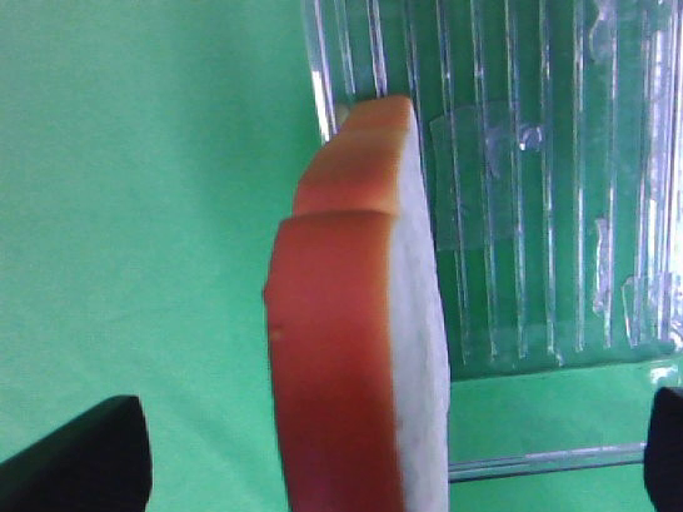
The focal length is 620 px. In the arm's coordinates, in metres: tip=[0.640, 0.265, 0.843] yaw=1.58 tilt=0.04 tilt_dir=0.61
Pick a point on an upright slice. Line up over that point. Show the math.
Upright slice: pixel (374, 413)
Spot straight below the gripper: (397, 435)
Offset right in the picture ~ -0.005 m
Offset up in the picture ~ 0.020 m
Picture right, in the arm's axes = (cos(yaw), sin(yaw)) = (cos(1.58), sin(1.58)) = (-0.009, 1.000)
Picture up, in the arm's axes = (-sin(yaw), cos(yaw)) = (-1.000, -0.009)
Move = offset right * picture right + offset up * picture up = -0.005 * (-0.009, 1.000) + 0.020 * (-1.000, -0.009) = (-0.020, -0.005) m
Target = tip + move = (0.640, 0.265) + (-0.020, -0.005) = (0.620, 0.260) m
Length of the move = sqrt((-0.020)**2 + (-0.005)**2) = 0.021 m
Lined up before the move (within 0.02 m)? 0.021 >= 0.02, so no
